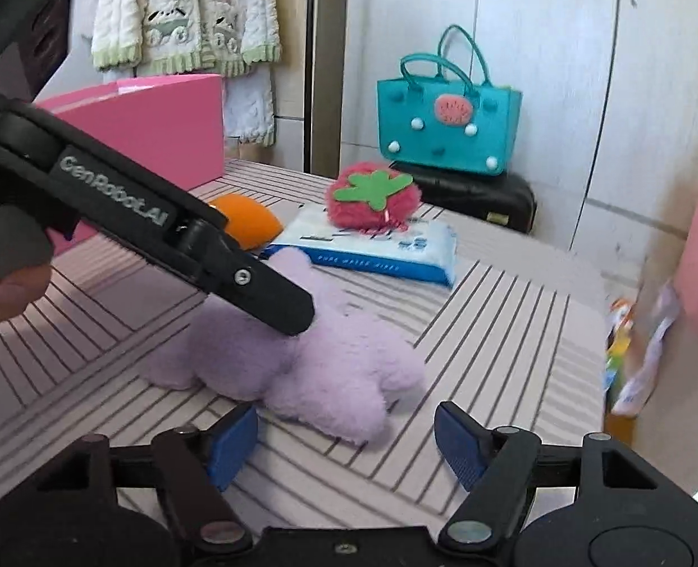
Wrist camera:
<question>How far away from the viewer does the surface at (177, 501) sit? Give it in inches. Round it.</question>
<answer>2</answer>
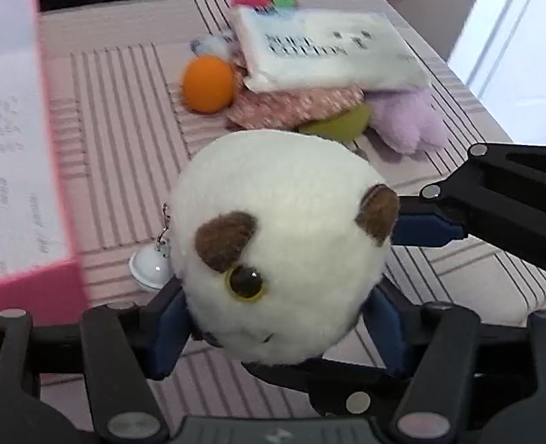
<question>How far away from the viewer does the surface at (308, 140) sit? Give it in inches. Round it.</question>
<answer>6</answer>
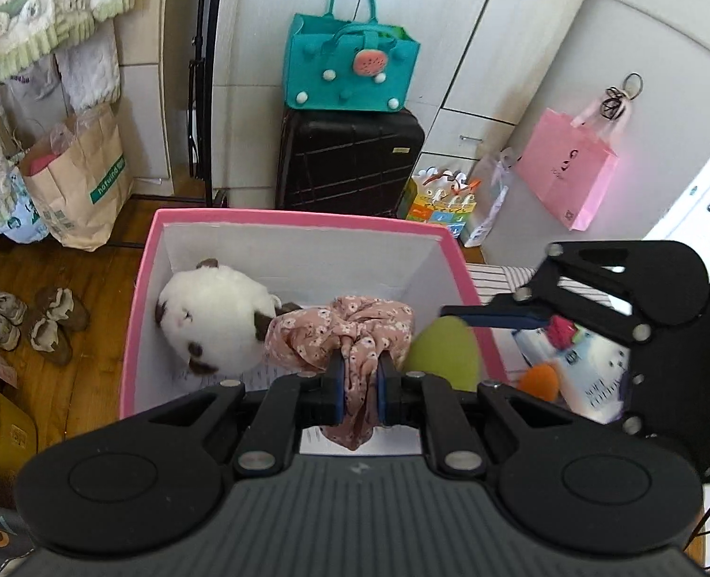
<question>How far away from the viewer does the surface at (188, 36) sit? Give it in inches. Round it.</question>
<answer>31</answer>
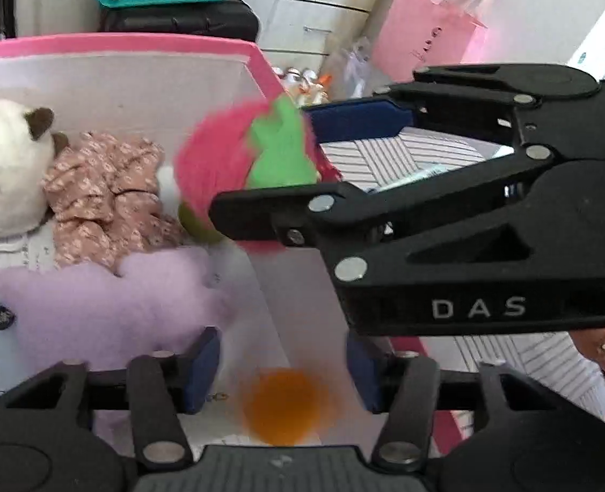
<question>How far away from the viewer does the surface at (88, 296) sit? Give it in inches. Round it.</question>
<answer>6</answer>
